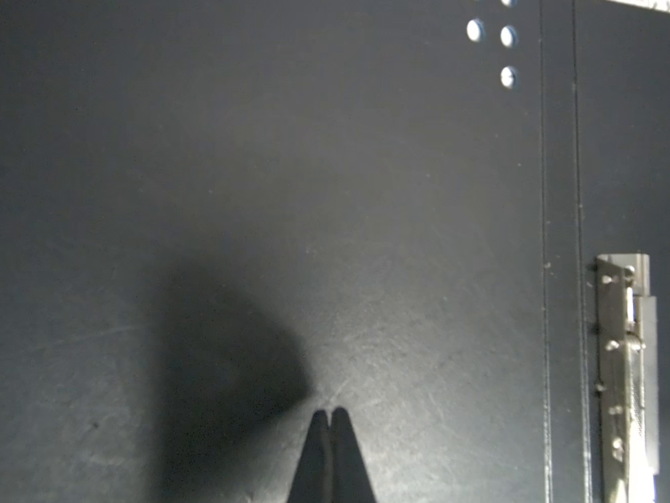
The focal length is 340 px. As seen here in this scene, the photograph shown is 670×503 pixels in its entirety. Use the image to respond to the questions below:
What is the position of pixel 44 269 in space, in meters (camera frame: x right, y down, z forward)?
(-0.078, 0.004, 0.090)

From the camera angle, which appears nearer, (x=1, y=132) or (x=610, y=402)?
(x=1, y=132)

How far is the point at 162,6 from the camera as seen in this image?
0.320 ft

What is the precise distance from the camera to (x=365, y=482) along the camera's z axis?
2.79 inches

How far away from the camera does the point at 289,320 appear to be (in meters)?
0.109

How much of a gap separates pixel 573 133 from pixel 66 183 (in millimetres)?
183

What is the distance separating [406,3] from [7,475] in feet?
0.590

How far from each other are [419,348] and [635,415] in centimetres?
9.9

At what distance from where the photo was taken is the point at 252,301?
0.346 ft

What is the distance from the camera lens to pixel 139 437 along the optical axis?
97 millimetres

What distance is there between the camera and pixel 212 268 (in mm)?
102

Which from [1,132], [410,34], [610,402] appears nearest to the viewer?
[1,132]

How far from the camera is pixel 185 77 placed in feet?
0.327

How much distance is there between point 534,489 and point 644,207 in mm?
122

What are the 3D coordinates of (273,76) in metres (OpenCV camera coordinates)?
(-0.020, -0.053, 0.107)

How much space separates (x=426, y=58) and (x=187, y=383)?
13.0cm

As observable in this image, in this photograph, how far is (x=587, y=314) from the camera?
5.66 inches

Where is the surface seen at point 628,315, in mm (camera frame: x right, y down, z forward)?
(120, 24, 142)

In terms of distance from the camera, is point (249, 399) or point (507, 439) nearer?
point (249, 399)

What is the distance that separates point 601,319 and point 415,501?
101mm

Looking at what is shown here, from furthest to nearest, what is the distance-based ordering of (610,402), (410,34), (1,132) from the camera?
(610,402), (410,34), (1,132)

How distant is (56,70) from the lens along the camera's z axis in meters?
0.090

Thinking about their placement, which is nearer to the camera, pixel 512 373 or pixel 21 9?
pixel 21 9
